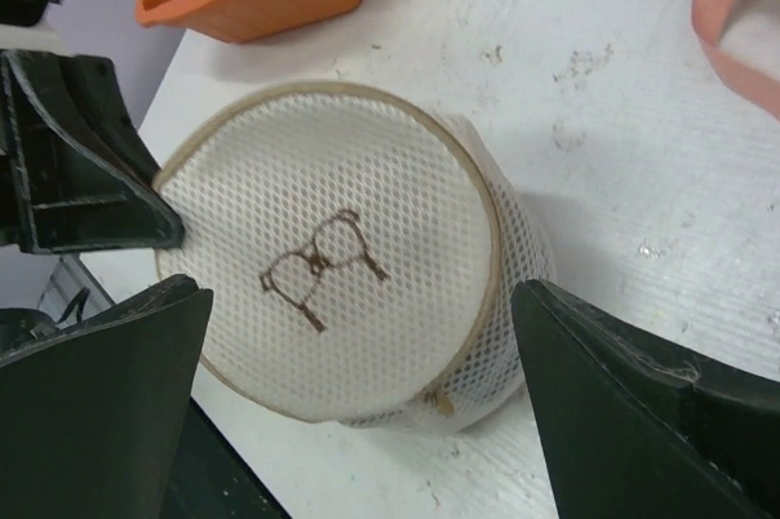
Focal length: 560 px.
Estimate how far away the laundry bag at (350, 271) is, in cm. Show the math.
Real size: about 15.1 cm
Edges: (336, 420), (369, 87)
Size in pixels = sqrt((369 - 336)^2 + (420 - 87)^2) = 335 px
Distance = focal length * real size / size in pixels = 560 * 15.1 / 335 = 25.2 cm
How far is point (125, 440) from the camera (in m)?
0.10
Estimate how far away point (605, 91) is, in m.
0.33
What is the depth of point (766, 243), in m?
0.25
